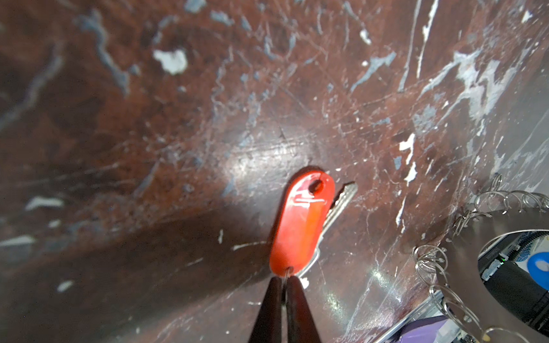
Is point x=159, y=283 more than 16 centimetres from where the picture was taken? no
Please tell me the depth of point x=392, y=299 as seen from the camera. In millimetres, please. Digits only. 207
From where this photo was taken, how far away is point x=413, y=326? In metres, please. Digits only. 0.267
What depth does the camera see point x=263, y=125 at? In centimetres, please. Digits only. 6.8
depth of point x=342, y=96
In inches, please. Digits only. 3.0
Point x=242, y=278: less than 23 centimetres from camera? yes
